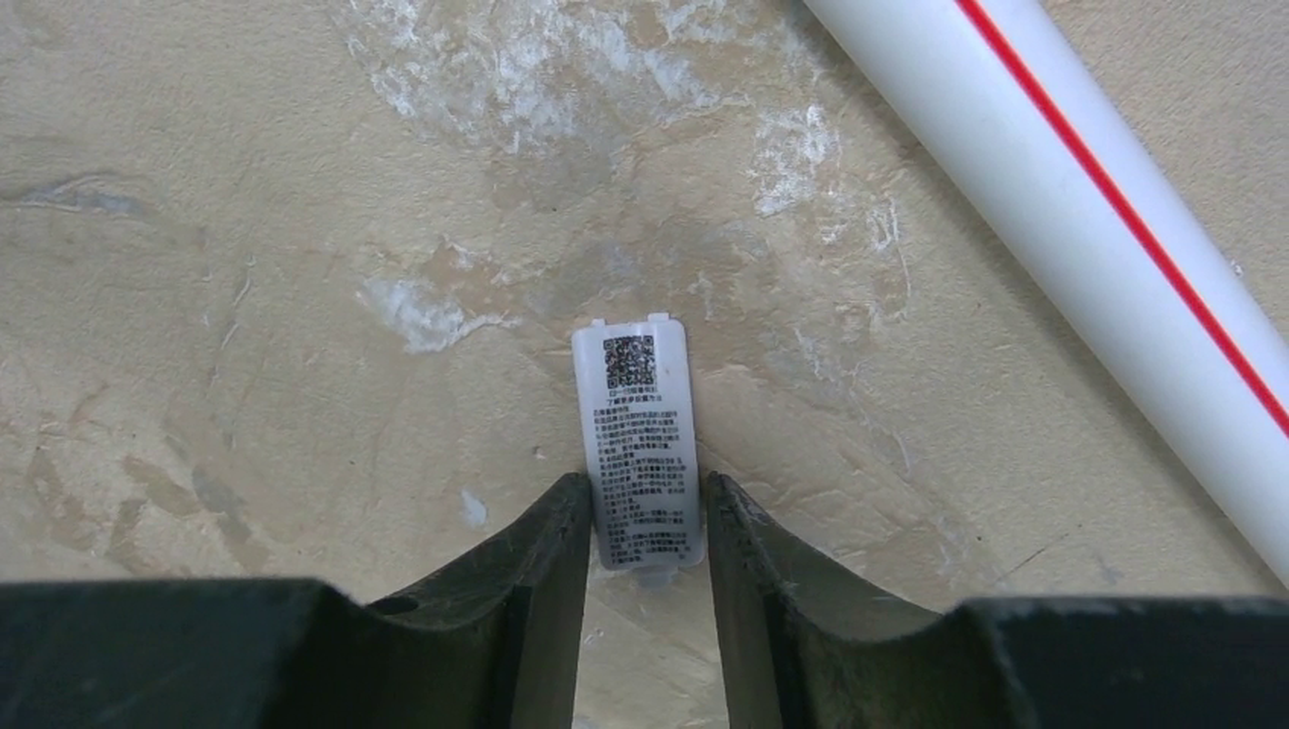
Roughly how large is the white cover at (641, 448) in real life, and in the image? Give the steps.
Physical span ~ 5.6 cm
Opposite edges: (626, 324), (656, 568)
Span in pixels = sqrt((656 - 626)**2 + (568 - 324)**2) = 246 px
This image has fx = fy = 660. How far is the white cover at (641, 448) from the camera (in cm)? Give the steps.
Distance = focal length * physical span / span in pixels = 660 * 5.6 / 246 = 15.0 cm
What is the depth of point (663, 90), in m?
0.125
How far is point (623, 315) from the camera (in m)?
0.139
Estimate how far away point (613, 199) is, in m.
0.132
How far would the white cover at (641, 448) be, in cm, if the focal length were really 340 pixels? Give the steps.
Distance = focal length * physical span / span in pixels = 340 * 5.6 / 246 = 7.7 cm
